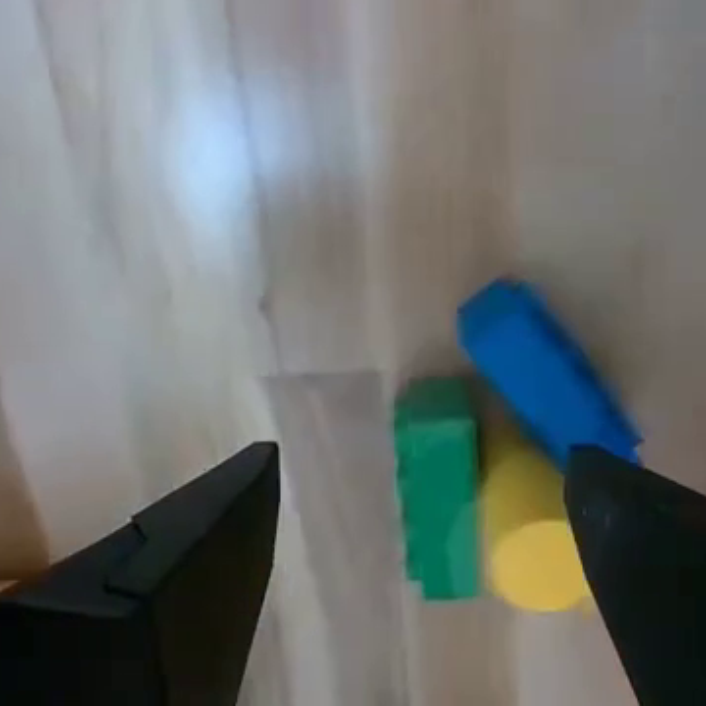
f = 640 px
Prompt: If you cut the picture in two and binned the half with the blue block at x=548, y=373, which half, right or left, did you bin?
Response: right

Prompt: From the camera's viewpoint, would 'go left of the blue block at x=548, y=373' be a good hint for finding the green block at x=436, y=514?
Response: yes

